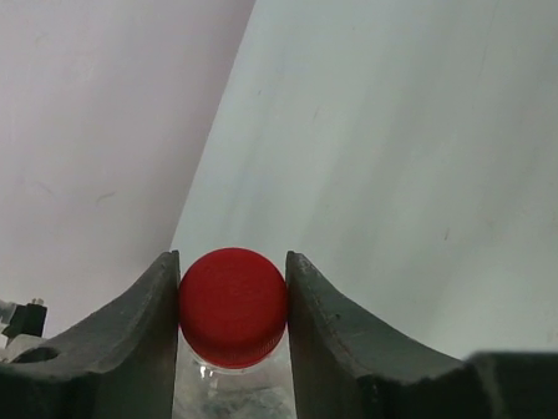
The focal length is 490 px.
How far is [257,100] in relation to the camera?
0.724 metres

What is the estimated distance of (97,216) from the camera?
0.806m

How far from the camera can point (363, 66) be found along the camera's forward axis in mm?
566

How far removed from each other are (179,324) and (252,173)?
1.865ft

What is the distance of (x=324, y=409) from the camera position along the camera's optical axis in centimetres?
8.2

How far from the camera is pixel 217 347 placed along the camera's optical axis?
0.123 metres

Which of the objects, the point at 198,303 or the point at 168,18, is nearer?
the point at 198,303

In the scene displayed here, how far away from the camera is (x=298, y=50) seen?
669mm

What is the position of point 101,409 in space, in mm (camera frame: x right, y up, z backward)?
(-22, -25, -60)

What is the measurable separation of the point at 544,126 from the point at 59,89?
0.636 m

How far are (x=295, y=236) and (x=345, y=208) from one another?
81mm

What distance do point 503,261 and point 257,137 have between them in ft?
1.302

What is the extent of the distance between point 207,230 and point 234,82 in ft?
0.795

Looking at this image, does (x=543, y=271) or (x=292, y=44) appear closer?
(x=543, y=271)

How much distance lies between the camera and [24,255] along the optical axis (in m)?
0.754

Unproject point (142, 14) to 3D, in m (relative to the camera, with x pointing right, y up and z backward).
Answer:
(-0.215, 0.307, -0.748)

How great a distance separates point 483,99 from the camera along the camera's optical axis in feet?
1.442

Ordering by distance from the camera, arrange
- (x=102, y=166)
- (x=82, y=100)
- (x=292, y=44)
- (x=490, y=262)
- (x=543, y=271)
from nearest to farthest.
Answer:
(x=543, y=271) < (x=490, y=262) < (x=292, y=44) < (x=82, y=100) < (x=102, y=166)

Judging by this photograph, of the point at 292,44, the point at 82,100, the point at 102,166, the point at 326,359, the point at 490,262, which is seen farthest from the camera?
the point at 102,166

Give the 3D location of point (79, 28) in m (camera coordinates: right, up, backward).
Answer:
(-0.299, 0.271, -0.701)

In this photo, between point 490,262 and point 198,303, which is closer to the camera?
point 198,303

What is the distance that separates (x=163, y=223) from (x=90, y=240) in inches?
5.30

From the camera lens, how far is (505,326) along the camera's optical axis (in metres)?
0.385
